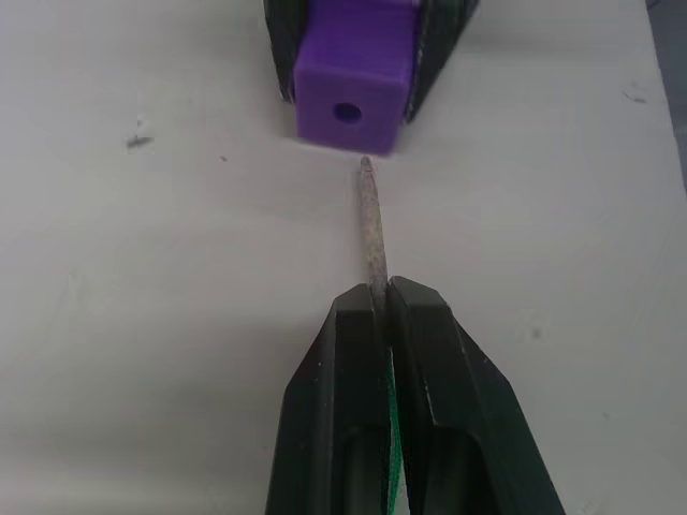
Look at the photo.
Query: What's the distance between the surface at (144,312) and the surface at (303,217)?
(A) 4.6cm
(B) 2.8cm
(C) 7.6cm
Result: A
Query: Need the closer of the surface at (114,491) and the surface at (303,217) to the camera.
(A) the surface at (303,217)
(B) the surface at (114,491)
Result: B
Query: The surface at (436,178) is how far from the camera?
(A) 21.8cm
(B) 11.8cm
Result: B
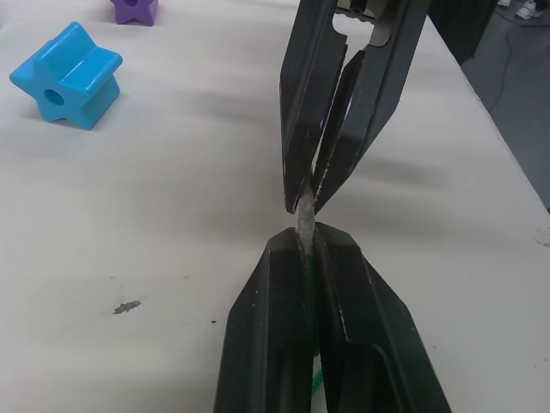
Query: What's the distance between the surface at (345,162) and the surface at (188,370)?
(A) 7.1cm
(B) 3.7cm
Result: A
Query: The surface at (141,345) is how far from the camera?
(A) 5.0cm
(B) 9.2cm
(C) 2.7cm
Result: B
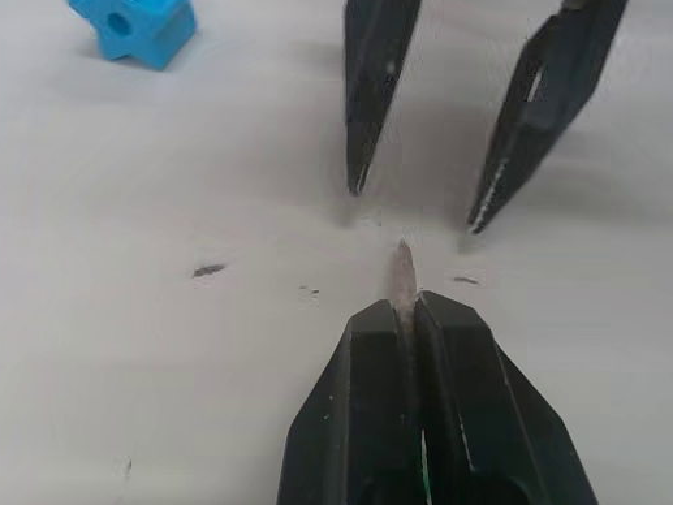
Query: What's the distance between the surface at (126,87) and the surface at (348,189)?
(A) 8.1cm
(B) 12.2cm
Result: A
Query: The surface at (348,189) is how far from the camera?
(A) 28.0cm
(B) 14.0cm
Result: B
